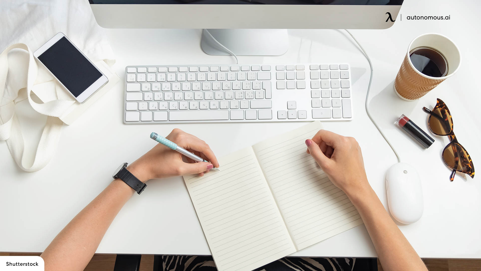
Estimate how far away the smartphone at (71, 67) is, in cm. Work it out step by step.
Edges: (46, 41), (95, 92)
Physical size across the line of sight ≈ 16.2 cm
Apparent size = √((95 − 46)² + (92 − 41)²) = 71 px
Focal length ≈ 290 px
Depth = focal length × physical size ÷ apparent size = 290 × 16.2 ÷ 71 = 66.2 cm
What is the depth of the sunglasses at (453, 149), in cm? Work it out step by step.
Edges: (439, 98), (472, 177)
Physical size across the line of sight ≈ 19.8 cm
Apparent size = √((472 − 439)² + (177 − 98)²) = 86 px
Depth = focal length × physical size ÷ apparent size = 290 × 19.8 ÷ 86 = 66.8 cm
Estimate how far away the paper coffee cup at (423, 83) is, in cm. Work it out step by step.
Edges: (394, 88), (455, 44)
Physical size across the line of sight ≈ 16.3 cm
Apparent size = √((455 − 394)² + (88 − 44)²) = 75 px
Depth = focal length × physical size ÷ apparent size = 290 × 16.3 ÷ 75 = 63.0 cm
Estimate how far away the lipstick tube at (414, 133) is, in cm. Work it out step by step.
Edges: (398, 118), (431, 145)
Physical size across the line of sight ≈ 9.8 cm
Apparent size = √((431 − 398)² + (145 − 118)²) = 43 px
Depth = focal length × physical size ÷ apparent size = 290 × 9.8 ÷ 43 = 66.1 cm
